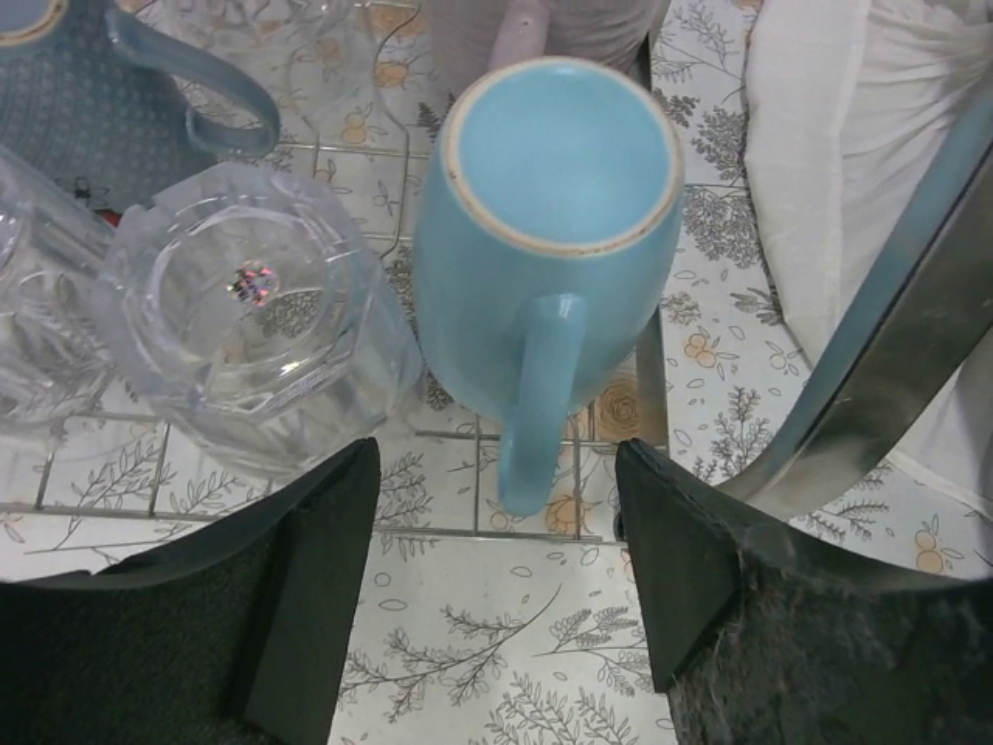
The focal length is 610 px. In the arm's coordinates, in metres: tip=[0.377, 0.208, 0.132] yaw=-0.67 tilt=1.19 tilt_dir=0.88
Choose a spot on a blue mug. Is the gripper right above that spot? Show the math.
Blue mug: at (546, 233)
Where the gripper would land: (493, 477)
Gap right in the image ≈ 0.008 m
Gap up in the image ≈ 0.045 m
Image right, in the arm's axes = (cos(yaw), sin(yaw)) = (cos(-0.67), sin(-0.67)) = (0.784, -0.621)
Image up, in the arm's axes = (-sin(yaw), cos(yaw)) = (0.621, 0.784)
Move = gap right × image right + gap up × image up = 0.008 × (0.784, -0.621) + 0.045 × (0.621, 0.784) = (0.034, 0.030) m
Goal = tip + move = (0.377, 0.208) + (0.034, 0.030) = (0.411, 0.238) m
Length of the move = √(0.034² + 0.030²) = 0.045 m
Lined up (within 0.02 m)? 0.045 ≥ 0.02, so no
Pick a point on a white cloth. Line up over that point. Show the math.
White cloth: at (860, 84)
Where the gripper would land: (493, 477)
Gap right in the image ≈ 0.207 m
Gap up in the image ≈ 0.233 m
Image right, in the arm's axes = (cos(yaw), sin(yaw)) = (cos(-0.67), sin(-0.67)) = (0.784, -0.621)
Image up, in the arm's axes = (-sin(yaw), cos(yaw)) = (0.621, 0.784)
Move = gap right × image right + gap up × image up = 0.207 × (0.784, -0.621) + 0.233 × (0.621, 0.784) = (0.307, 0.054) m
Goal = tip + move = (0.377, 0.208) + (0.307, 0.054) = (0.684, 0.262) m
Length of the move = √(0.307² + 0.054²) = 0.312 m
Lined up to begin with (within 0.02 m)? 0.312 ≥ 0.02, so no
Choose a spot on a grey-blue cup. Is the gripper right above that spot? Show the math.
Grey-blue cup: at (95, 109)
Where the gripper would land: (493, 477)
Gap right in the image ≈ -0.124 m
Gap up in the image ≈ 0.107 m
Image right, in the arm's axes = (cos(yaw), sin(yaw)) = (cos(-0.67), sin(-0.67)) = (0.784, -0.621)
Image up, in the arm's axes = (-sin(yaw), cos(yaw)) = (0.621, 0.784)
Move = gap right × image right + gap up × image up = -0.124 × (0.784, -0.621) + 0.107 × (0.621, 0.784) = (-0.031, 0.161) m
Goal = tip + move = (0.377, 0.208) + (-0.031, 0.161) = (0.346, 0.369) m
Length of the move = √((-0.031)² + 0.161²) = 0.164 m
Lined up (within 0.02 m)? 0.164 ≥ 0.02, so no
